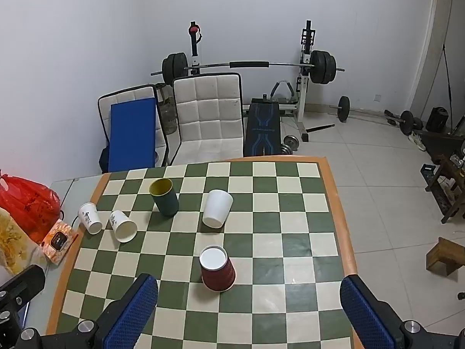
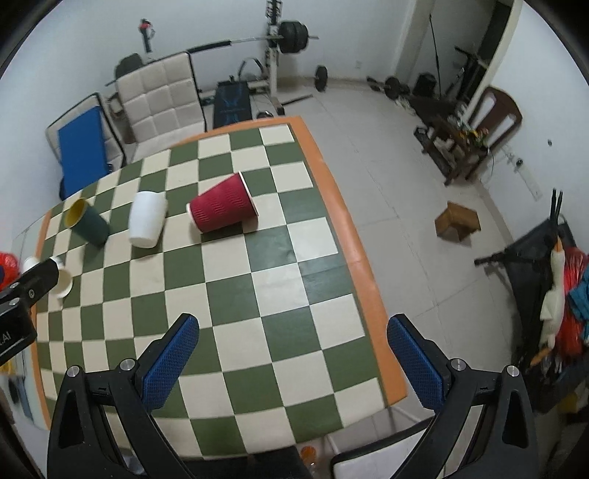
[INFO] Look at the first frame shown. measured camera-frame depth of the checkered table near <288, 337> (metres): 0.495
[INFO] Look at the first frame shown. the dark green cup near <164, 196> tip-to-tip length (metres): 0.127
